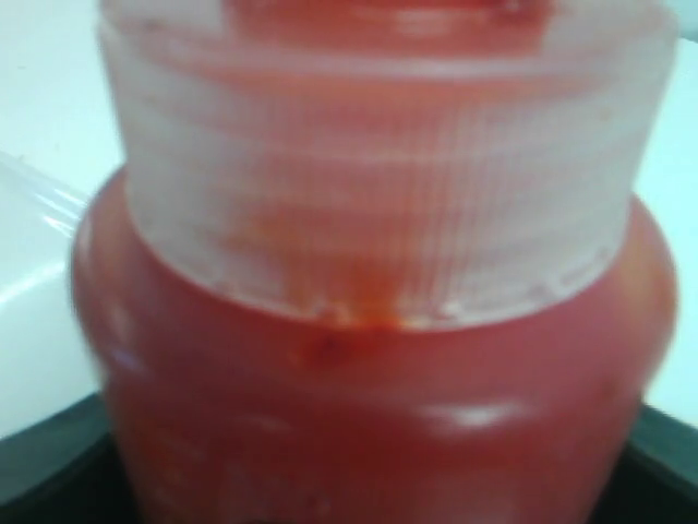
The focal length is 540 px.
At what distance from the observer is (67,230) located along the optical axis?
27.9 cm

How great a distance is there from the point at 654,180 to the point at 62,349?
287mm

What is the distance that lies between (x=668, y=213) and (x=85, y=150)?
301 mm

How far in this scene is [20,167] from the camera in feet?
0.987

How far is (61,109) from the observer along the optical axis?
0.323 meters

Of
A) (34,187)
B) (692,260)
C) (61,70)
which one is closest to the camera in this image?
(692,260)

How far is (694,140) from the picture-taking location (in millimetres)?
274

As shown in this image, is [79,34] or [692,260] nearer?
[692,260]

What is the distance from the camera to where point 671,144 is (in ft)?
0.898

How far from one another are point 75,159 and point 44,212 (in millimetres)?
34

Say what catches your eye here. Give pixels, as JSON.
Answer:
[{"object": "bottle", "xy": [371, 438]}, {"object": "ribbed translucent collar", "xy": [382, 209]}]

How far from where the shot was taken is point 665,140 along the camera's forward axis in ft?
0.904

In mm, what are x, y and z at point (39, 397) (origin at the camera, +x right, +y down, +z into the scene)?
(-129, 66, 228)

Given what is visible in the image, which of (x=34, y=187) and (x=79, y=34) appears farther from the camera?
(x=79, y=34)

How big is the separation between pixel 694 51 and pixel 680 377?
0.659ft

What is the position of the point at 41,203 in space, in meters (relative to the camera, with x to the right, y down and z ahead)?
(-0.163, -0.020, 0.289)

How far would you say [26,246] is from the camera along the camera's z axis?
0.277m

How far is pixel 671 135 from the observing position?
277 millimetres
